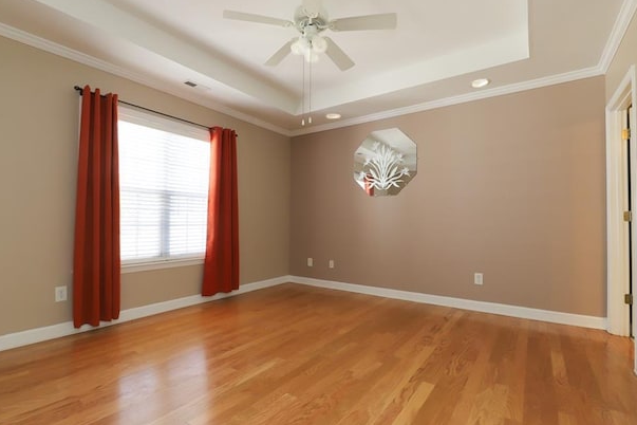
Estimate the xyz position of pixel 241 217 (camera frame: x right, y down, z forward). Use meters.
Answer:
(-1.12, 0.07, 4.59)

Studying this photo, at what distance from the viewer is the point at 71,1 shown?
237cm

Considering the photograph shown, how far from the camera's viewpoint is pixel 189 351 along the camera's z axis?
254 centimetres

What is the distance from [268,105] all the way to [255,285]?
2626 millimetres

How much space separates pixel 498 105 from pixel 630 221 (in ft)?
5.62

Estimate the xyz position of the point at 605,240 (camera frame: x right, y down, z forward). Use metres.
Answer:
(2.79, 0.27, 3.09)

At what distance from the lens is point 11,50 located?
255 centimetres

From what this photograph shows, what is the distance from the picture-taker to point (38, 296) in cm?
269

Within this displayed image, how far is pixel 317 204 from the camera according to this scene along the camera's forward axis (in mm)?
5172

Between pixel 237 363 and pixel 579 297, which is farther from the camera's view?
pixel 579 297

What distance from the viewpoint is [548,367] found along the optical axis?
2.29 meters

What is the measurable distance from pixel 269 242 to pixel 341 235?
1171mm

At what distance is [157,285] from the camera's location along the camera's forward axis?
358cm

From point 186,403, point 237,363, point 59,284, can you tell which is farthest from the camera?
point 59,284

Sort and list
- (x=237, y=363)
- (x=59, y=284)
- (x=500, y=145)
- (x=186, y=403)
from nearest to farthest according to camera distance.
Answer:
(x=186, y=403) → (x=237, y=363) → (x=59, y=284) → (x=500, y=145)

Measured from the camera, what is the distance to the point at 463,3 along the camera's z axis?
2546mm

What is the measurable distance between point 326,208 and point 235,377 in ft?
10.7

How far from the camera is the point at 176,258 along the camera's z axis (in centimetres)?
379

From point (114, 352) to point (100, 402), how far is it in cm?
77

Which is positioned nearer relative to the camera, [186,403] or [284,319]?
[186,403]

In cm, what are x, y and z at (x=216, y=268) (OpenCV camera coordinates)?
(-133, 72, 410)

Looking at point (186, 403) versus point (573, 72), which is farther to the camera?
point (573, 72)

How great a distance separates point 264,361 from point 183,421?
79 centimetres
